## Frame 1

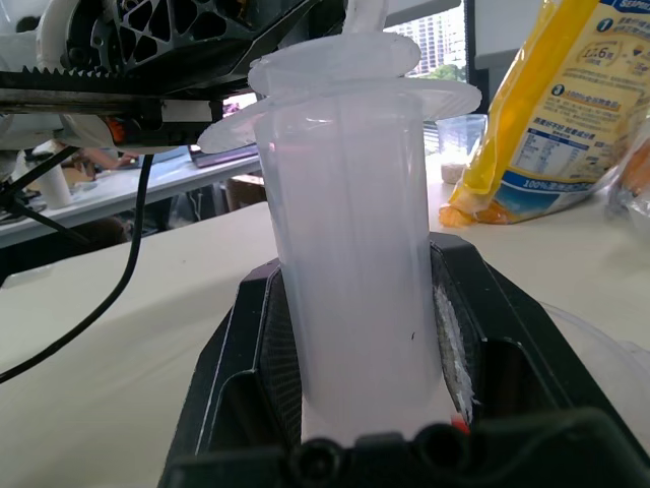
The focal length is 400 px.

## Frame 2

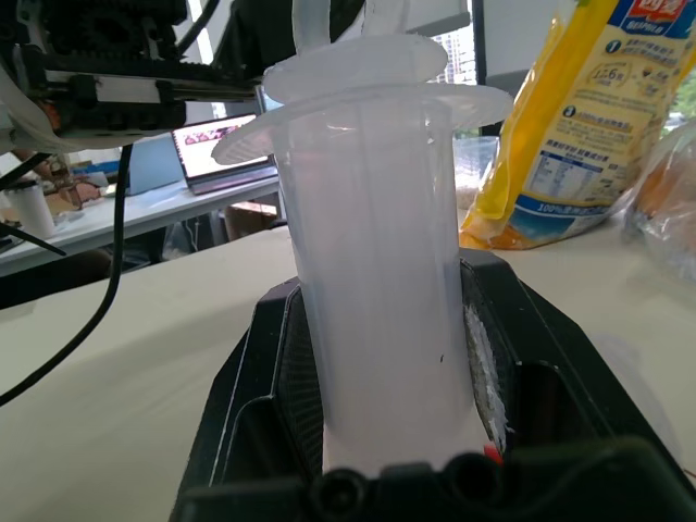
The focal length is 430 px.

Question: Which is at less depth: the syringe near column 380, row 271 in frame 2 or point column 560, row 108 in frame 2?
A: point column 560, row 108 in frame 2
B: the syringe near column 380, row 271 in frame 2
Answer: B: the syringe near column 380, row 271 in frame 2

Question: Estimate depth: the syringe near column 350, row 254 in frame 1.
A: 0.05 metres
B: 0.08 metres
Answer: B: 0.08 metres

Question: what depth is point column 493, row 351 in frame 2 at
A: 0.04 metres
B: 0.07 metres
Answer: B: 0.07 metres

